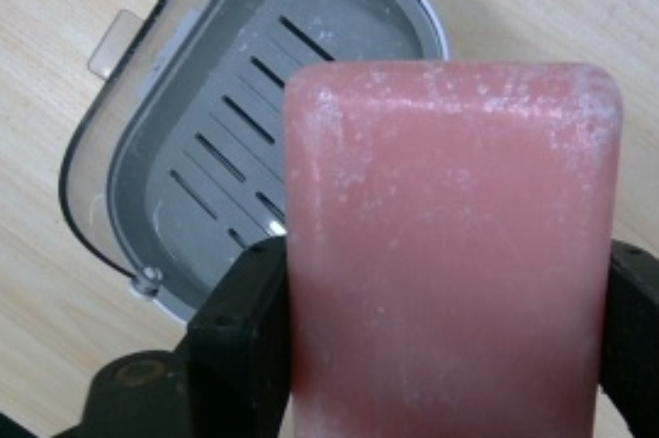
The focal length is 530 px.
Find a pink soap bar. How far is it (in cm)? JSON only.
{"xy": [453, 156], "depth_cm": 7.8}
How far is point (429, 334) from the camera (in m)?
0.083
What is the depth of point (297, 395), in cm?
8.9
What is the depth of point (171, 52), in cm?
17.0
